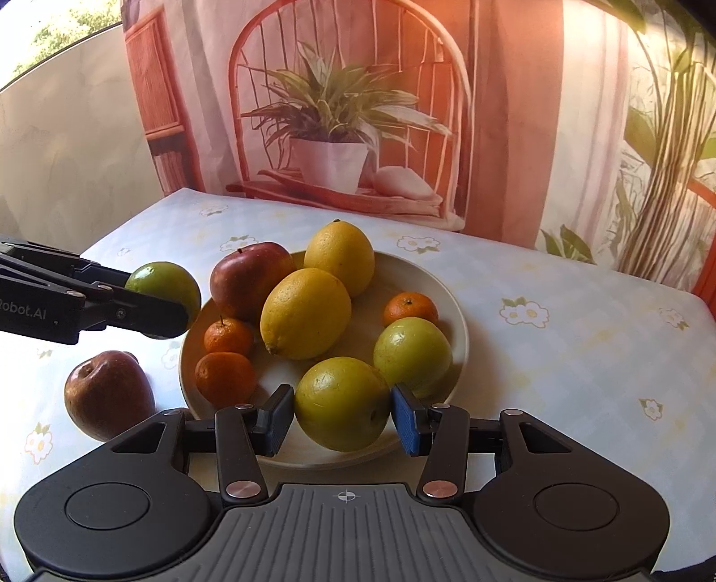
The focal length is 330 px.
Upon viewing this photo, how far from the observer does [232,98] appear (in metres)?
0.477

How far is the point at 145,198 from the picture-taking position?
0.891 metres

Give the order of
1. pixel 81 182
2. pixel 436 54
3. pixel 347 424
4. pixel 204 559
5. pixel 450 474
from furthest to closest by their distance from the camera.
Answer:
1. pixel 81 182
2. pixel 436 54
3. pixel 347 424
4. pixel 450 474
5. pixel 204 559

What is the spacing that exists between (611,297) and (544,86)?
25.2 centimetres

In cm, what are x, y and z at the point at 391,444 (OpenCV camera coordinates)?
(2.2, 6.0, 14.3)

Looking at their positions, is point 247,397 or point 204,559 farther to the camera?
point 247,397

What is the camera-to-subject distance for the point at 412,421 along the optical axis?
3.93 inches

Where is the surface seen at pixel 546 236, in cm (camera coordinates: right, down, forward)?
(28.8, -10.8, 40.1)

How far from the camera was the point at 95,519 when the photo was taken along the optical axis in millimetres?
38

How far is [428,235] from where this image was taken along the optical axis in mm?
356

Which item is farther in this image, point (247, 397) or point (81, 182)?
point (81, 182)

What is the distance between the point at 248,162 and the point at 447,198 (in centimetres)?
37.2

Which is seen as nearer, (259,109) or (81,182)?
(259,109)

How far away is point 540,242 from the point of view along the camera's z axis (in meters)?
0.411

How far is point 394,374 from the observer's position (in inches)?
7.01

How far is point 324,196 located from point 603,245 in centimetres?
44.0

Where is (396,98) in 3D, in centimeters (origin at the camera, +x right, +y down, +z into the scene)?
(7.0, -27.9, 36.9)

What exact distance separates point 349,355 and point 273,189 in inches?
17.95

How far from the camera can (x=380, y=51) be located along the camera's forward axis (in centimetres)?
32.9

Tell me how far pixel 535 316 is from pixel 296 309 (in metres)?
0.194

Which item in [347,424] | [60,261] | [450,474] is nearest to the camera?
[450,474]

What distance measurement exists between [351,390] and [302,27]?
486 mm

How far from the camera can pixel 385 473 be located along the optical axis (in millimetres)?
169
